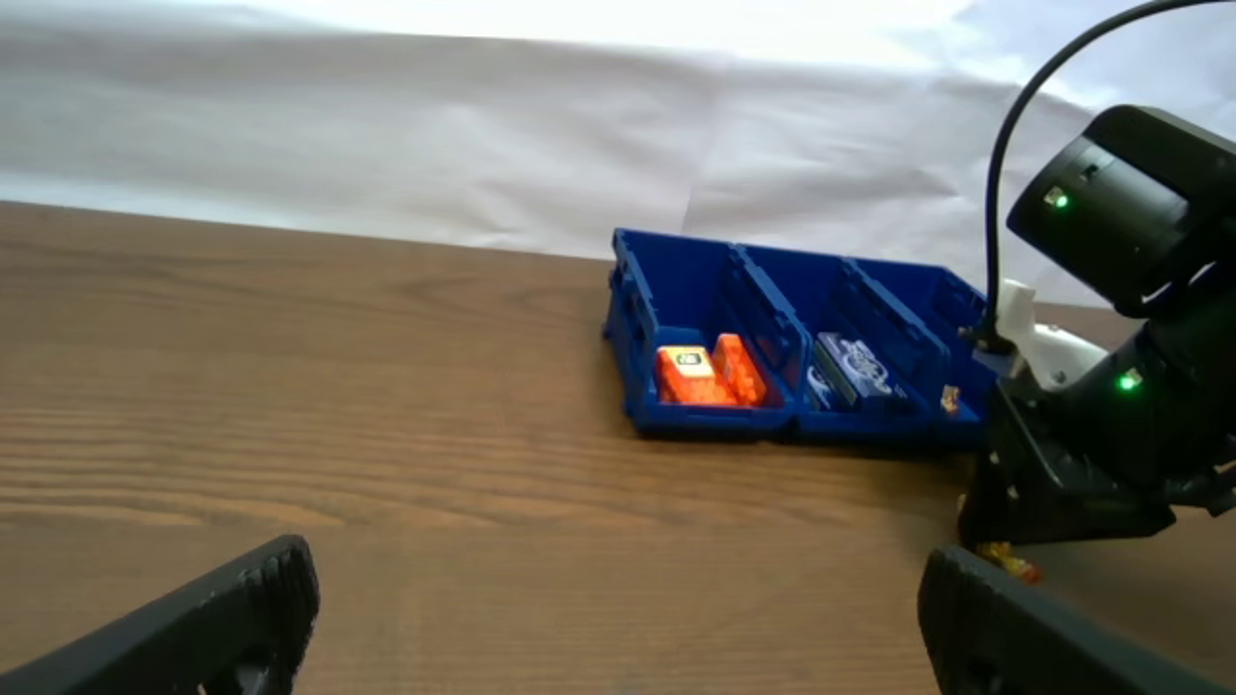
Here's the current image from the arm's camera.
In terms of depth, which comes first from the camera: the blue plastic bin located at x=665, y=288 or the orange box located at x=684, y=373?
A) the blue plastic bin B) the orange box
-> B)
